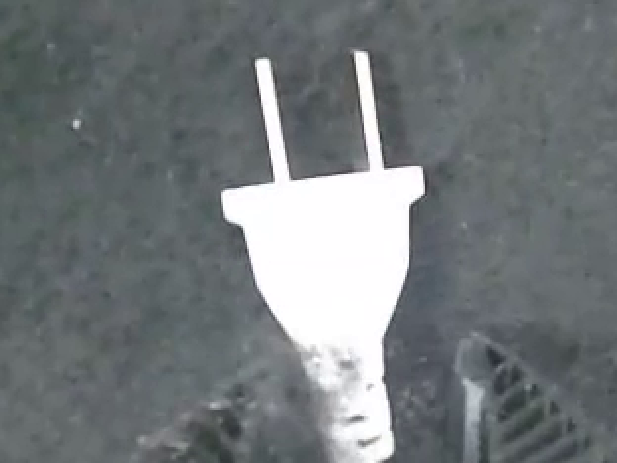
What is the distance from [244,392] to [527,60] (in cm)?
5.6

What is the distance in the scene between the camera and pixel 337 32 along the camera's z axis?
0.114 meters

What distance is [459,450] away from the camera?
4.89 inches

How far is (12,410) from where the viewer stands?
0.413 ft

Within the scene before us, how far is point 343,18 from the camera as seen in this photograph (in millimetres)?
114

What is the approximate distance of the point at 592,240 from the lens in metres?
0.121

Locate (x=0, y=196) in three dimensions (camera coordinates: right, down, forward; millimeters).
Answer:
(-39, -4, 119)

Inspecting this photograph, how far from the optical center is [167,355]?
0.124 metres

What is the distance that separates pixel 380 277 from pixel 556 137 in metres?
0.031

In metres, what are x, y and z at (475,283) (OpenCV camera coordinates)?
(0.023, 0.007, 0.122)

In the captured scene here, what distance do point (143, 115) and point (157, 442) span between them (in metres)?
0.041

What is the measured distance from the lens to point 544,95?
0.382 feet

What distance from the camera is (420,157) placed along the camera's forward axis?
0.388 feet

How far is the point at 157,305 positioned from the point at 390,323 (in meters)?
0.032

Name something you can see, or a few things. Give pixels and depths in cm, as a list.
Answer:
- white plug [331,260]: 10.9 cm
